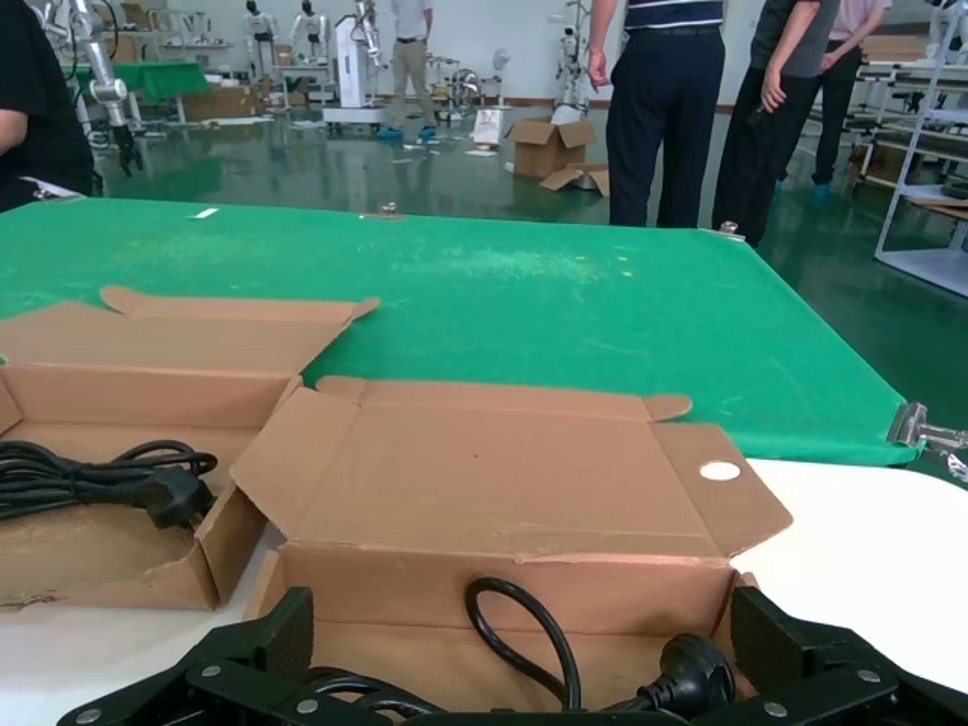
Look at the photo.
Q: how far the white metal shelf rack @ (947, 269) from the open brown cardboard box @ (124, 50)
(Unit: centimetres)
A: approx 692.3 cm
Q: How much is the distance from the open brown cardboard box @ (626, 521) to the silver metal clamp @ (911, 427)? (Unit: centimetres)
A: It comes to 28.1 cm.
